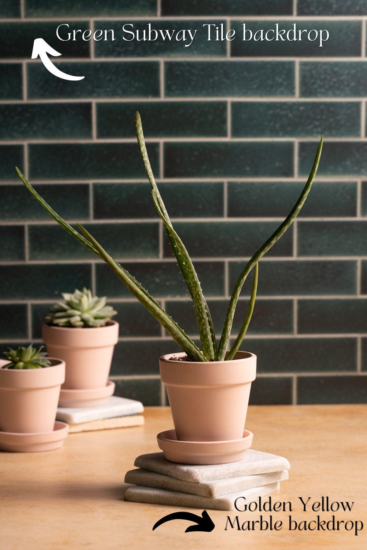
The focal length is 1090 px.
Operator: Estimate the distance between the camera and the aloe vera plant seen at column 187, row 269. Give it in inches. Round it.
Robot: 35 inches
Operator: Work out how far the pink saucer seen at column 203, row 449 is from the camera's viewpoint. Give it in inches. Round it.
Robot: 35 inches
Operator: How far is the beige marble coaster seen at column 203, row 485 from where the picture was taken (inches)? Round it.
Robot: 34 inches
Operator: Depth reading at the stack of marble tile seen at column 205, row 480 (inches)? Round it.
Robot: 34 inches
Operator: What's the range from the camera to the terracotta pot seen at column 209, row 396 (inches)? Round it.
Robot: 34 inches
